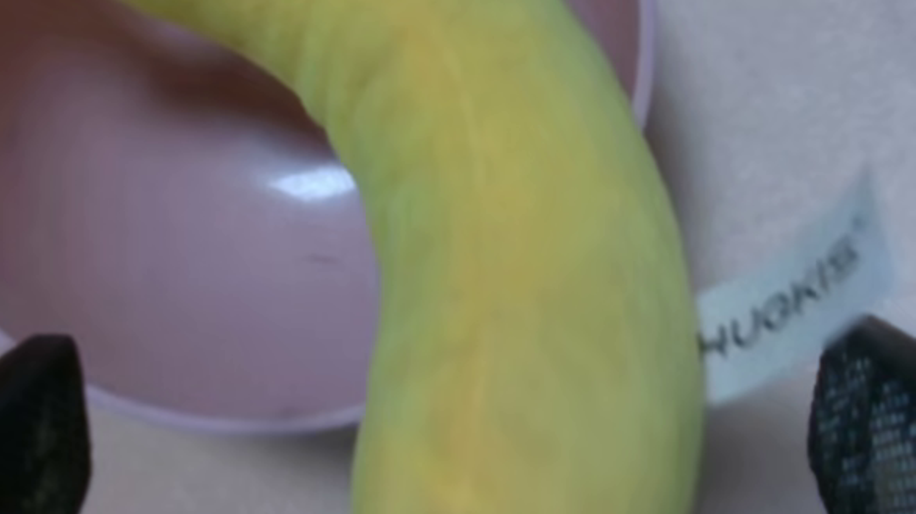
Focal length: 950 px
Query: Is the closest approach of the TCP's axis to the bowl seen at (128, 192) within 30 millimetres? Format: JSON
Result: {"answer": false}
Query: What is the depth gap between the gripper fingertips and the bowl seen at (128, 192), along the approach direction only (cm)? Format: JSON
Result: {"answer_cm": 11.0}
